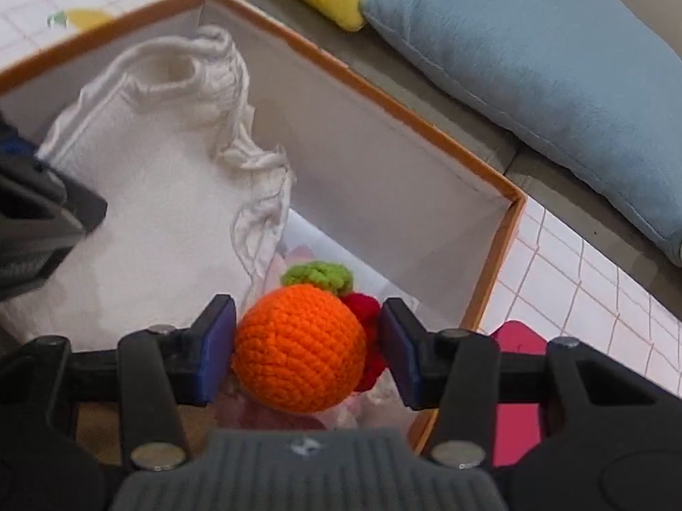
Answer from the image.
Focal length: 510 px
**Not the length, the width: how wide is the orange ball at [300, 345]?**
3.6 cm

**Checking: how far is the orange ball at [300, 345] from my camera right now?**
12.8 cm

